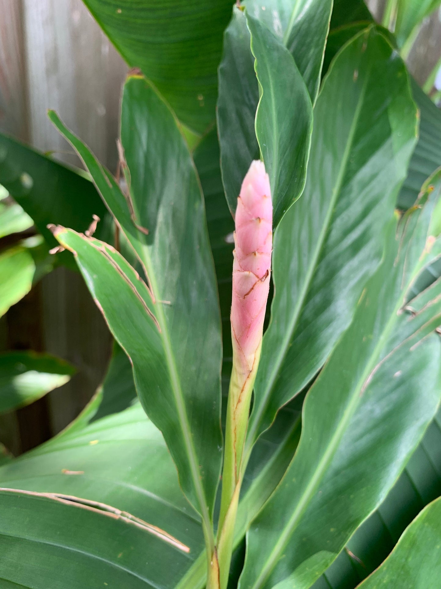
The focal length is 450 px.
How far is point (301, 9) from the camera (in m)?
0.38
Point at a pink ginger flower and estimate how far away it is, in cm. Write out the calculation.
Position in the image: (250, 266)
Edge pixels: (245, 377), (257, 160)
Apparent size = √((257 − 245)² + (377 − 160)²) = 217 px
Real size ≈ 12.5 cm
Distance = focal length × real size / apparent size = 450 × 12.5 / 217 = 25.9 cm
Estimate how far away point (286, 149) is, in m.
0.32
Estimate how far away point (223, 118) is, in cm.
37.2
